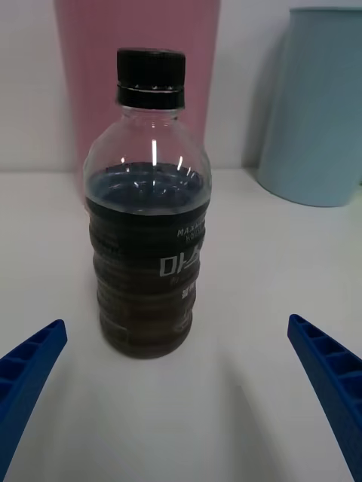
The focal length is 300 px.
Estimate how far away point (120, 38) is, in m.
0.232
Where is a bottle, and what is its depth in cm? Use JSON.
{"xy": [147, 218], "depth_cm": 13.7}
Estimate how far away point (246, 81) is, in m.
0.437
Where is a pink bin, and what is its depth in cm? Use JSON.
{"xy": [92, 60], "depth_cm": 24.8}
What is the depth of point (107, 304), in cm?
18.5
